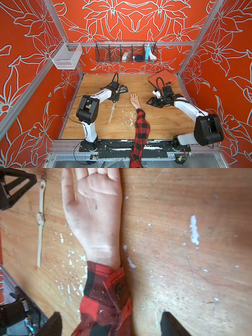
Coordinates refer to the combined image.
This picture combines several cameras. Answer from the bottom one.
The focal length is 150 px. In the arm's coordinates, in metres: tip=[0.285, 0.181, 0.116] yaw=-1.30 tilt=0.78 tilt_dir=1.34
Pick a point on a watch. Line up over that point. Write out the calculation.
Watch: pixel (40, 218)
Spot straight below the gripper: (169, 275)
Gap right in the picture ≈ -0.320 m
Gap up in the picture ≈ 0.061 m
Picture right, in the arm's axes = (cos(yaw), sin(yaw)) = (cos(-1.30), sin(-1.30)) = (0.267, -0.964)
Picture up, in the arm's axes = (-sin(yaw), cos(yaw)) = (0.964, 0.267)
Move = gap right · picture right + gap up · picture up = -0.320 · (0.267, -0.964) + 0.061 · (0.964, 0.267) = (-0.027, 0.325) m
Goal = tip + move = (0.285, 0.181) + (-0.027, 0.325) = (0.258, 0.506) m
Length of the move = √((-0.027)² + 0.325²) = 0.326 m
Lined up before the move (within 0.02 m)? 0.326 ≥ 0.02, so no
